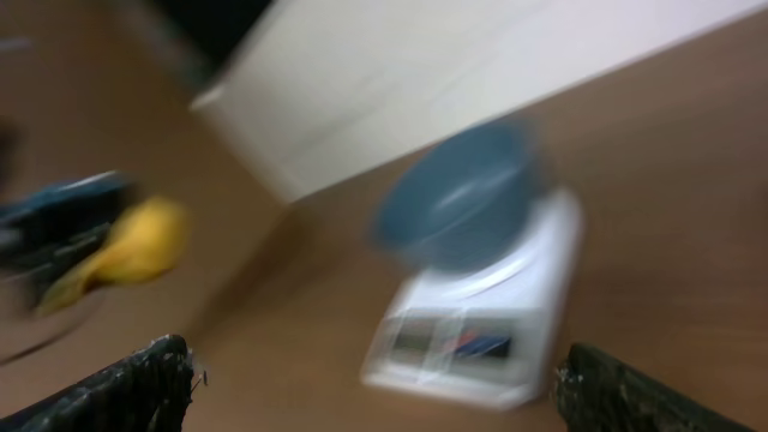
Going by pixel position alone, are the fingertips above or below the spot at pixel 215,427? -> above
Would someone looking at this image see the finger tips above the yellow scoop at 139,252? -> no
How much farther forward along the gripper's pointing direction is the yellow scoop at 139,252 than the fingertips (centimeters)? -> 21.6 centimeters
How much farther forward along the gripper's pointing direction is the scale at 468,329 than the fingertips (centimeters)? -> 17.5 centimeters
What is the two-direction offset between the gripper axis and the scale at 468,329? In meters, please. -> right by 0.069 meters / down by 0.142 meters
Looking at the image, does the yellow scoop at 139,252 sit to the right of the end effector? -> no
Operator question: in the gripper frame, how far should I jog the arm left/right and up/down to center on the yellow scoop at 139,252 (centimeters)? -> left by 20.9 centimeters / down by 9.6 centimeters
